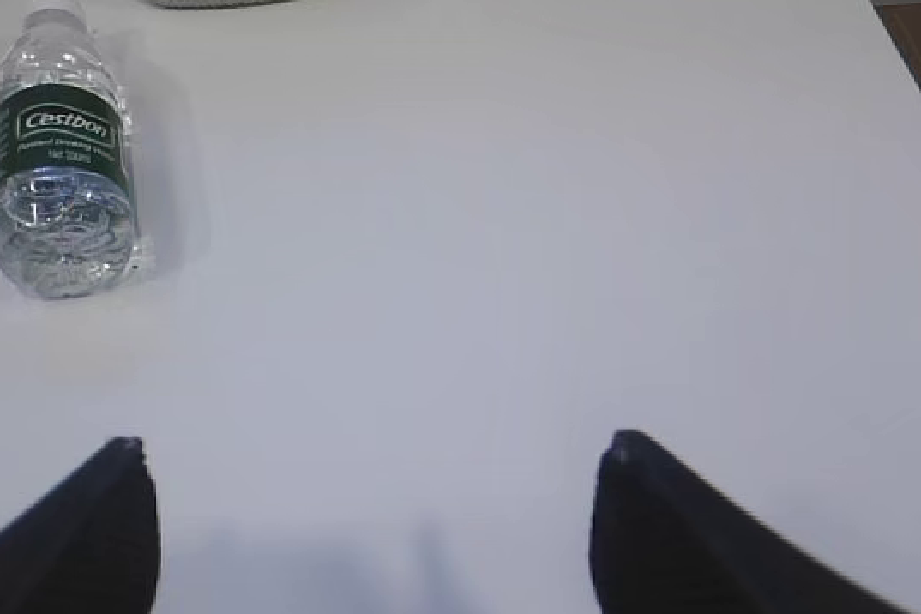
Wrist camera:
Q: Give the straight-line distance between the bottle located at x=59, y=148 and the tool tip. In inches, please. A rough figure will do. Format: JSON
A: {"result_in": 12}
